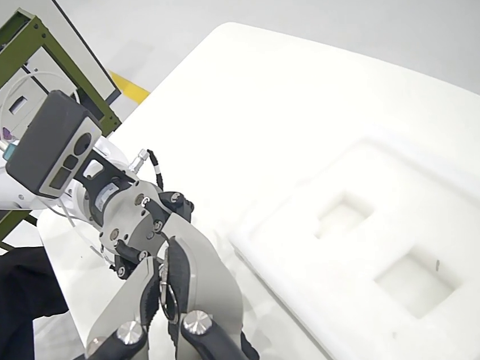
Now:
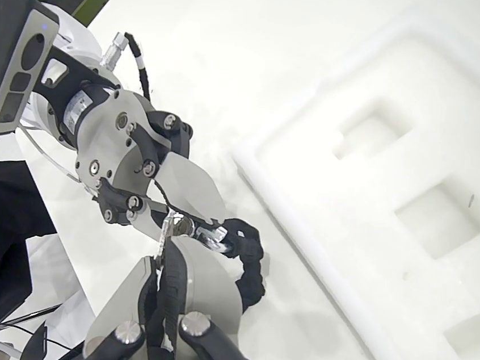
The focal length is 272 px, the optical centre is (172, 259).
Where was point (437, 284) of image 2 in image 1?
[425, 341]
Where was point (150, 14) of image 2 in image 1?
[158, 132]
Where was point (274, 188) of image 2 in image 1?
[268, 264]
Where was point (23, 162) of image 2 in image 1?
[42, 248]
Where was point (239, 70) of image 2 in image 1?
[230, 172]
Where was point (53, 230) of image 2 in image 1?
[63, 308]
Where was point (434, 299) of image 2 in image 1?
[425, 355]
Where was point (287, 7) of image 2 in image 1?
[265, 126]
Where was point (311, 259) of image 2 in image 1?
[308, 324]
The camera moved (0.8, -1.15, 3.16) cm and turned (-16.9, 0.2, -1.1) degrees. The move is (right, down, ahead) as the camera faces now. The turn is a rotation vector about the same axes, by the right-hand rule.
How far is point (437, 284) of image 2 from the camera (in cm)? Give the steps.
Same point in image 1: (425, 341)
Lens distortion: too large to triangulate
Depth by eye: about 19.2 cm
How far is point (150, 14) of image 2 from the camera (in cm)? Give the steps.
Same point in image 1: (158, 132)
Lens distortion: too large to triangulate
Depth by eye: about 39.3 cm
